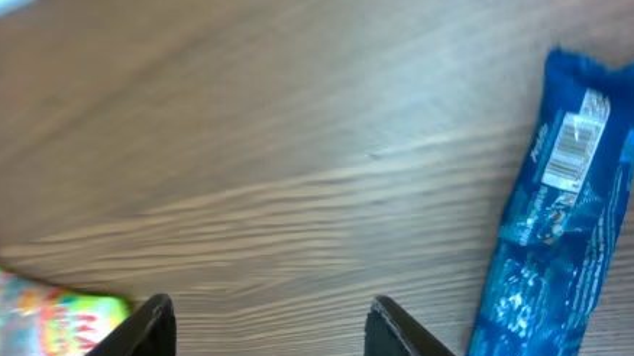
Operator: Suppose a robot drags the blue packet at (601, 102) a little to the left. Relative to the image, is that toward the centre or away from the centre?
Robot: Toward the centre.
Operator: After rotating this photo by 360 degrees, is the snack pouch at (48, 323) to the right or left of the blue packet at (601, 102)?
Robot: Left.
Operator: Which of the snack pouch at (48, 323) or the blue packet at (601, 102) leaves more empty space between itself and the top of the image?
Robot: The snack pouch.
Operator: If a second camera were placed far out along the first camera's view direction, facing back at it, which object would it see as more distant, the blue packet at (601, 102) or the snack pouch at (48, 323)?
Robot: The blue packet.
